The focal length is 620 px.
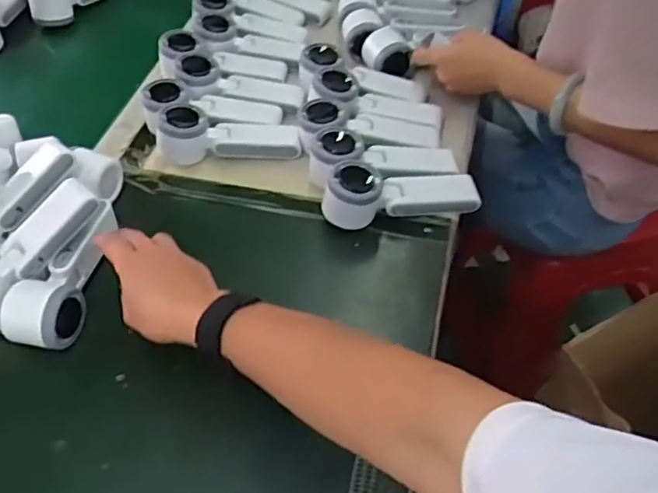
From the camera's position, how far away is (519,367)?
110.7cm

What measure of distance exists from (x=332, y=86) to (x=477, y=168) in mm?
277

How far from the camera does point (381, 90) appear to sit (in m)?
0.767

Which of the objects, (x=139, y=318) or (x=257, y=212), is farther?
(x=257, y=212)

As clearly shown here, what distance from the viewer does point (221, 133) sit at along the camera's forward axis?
2.396ft

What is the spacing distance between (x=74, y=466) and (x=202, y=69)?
1.605 feet

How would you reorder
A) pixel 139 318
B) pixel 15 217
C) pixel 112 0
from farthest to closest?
pixel 112 0, pixel 15 217, pixel 139 318

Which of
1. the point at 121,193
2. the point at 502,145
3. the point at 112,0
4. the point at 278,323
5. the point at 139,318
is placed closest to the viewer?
the point at 278,323

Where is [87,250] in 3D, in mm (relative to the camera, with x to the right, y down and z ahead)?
(-238, 4, 610)

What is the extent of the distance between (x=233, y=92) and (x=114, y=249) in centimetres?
31.6

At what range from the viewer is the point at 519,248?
975 millimetres

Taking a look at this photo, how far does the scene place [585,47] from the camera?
24.69 inches

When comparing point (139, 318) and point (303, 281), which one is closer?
point (139, 318)

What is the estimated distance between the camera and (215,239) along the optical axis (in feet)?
2.158

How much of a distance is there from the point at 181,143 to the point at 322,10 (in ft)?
1.183

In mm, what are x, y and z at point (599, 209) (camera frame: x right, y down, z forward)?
(353, -48, 808)

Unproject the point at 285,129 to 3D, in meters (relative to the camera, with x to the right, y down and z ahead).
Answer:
(-0.052, -0.141, 0.742)

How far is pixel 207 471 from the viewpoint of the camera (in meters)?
0.507

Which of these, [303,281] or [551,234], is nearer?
[303,281]

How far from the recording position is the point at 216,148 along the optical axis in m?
0.717

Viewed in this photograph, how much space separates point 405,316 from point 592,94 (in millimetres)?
540

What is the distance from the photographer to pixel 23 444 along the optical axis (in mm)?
520

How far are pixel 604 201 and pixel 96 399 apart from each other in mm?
629
